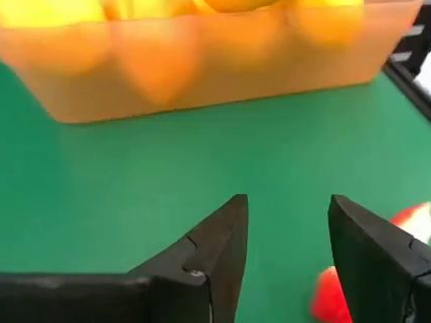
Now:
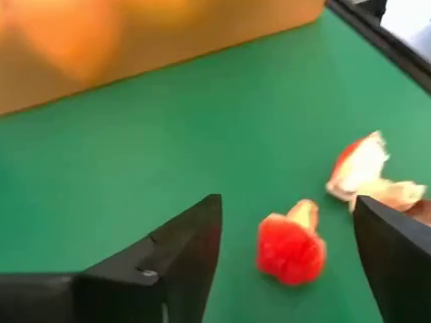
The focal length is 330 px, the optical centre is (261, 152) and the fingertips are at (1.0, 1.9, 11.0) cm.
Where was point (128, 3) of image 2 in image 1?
[214, 45]
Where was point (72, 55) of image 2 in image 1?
[156, 81]
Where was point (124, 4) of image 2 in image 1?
[211, 45]
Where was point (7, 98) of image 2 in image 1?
[89, 109]
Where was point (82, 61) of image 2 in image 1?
[163, 87]
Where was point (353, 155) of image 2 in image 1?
[407, 221]
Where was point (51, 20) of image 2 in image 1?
[146, 51]
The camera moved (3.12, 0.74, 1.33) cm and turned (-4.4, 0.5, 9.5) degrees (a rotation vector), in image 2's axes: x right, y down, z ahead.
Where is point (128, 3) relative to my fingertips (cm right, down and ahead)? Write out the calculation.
Same point in image 1: (214, 45)
Lens distortion: small
Without the rotation = (214, 45) rotated by (4.4, -0.5, -9.5) degrees = (190, 26)
Shift in x = 190 − 128 = 62 px
Pixels from centre = 190 − 261 = -71 px
Depth = (focal length × move right − pixels from centre × move ahead) / shift = (330 × 3.12 − (-71) × 1.33) / 62 = (1029.6 − (-94.43)) / 62 = 1124.03 / 62 = 18.1 cm
Right of the camera = (x − centre x) × depth / focal length = (128 − 261) × 18.1 / 330 = -7.3 cm
Down from the camera = (y − centre y) × depth / focal length = (3 − 152) × 18.1 / 330 = -8.2 cm
Offset = (right, down, depth) − fingertips = (-7.3, -8.2, 18.1) − (1.0, 1.9, 11.0) = (-8.3, -10.1, 7.1) cm
If I closed now, would that point be between the fingertips? no
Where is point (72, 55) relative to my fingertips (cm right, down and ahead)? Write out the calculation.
Same point in image 1: (156, 81)
Lens distortion: small
Without the rotation = (156, 81) rotated by (4.4, -0.5, -9.5) degrees = (138, 73)
Shift in x = 138 − 72 = 66 px
Pixels from centre = 138 − 261 = -123 px
Depth = (focal length × move right − pixels from centre × move ahead) / shift = (330 × 3.12 − (-123) × 1.33) / 66 = (1029.6 − (-163.59)) / 66 = 1193.19 / 66 = 18.1 cm
Right of the camera = (x − centre x) × depth / focal length = (72 − 261) × 18.1 / 330 = -10.4 cm
Down from the camera = (y − centre y) × depth / focal length = (55 − 152) × 18.1 / 330 = -5.3 cm
Offset = (right, down, depth) − fingertips = (-10.4, -5.3, 18.1) − (1.0, 1.9, 11.0) = (-11.4, -7.2, 7.1) cm
If I closed now, would that point be between the fingertips? no
